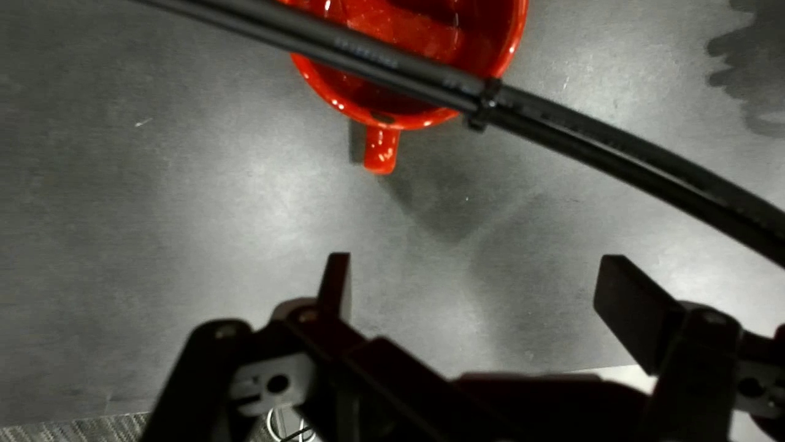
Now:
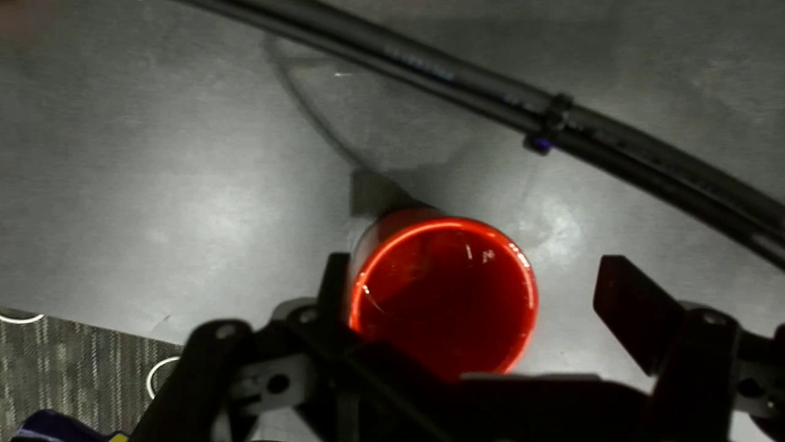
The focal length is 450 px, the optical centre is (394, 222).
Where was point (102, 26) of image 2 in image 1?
out of view
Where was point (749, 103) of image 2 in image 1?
out of view
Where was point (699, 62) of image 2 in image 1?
out of view
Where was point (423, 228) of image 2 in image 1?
moved
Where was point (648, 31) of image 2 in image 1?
out of view
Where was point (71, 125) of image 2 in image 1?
out of view
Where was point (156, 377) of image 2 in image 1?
hidden
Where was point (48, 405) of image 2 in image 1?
hidden
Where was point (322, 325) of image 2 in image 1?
on the gripper
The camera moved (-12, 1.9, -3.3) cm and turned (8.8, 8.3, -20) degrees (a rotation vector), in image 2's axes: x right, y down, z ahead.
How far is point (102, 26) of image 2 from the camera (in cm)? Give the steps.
Same point in image 1: out of view, so can't triangulate
Depth ~ 24.9 cm
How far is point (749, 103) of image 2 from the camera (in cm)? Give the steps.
Same point in image 1: out of view, so can't triangulate
Depth ~ 29.9 cm
